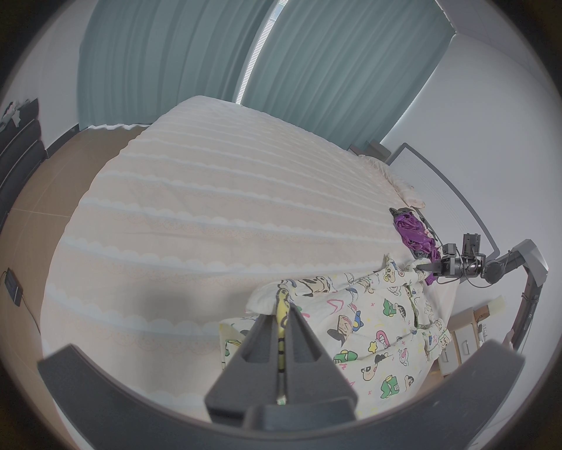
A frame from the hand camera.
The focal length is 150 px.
Q: Would you say point x=260, y=153 or point x=178, y=296 is farther from the camera?
A: point x=260, y=153
Q: what depth is point x=323, y=251 at
A: 11.2 inches
Q: Camera distance of point x=234, y=316?
A: 6.1 inches
Q: Need depth of point x=211, y=91 from the camera.
A: 36.2 inches
Q: What's the as-the-crow-flies distance from point x=211, y=91 to point x=376, y=299?
A: 63.0 inches
Q: Tell me if point x=309, y=92 is nearer to the camera than 20 inches.
A: no
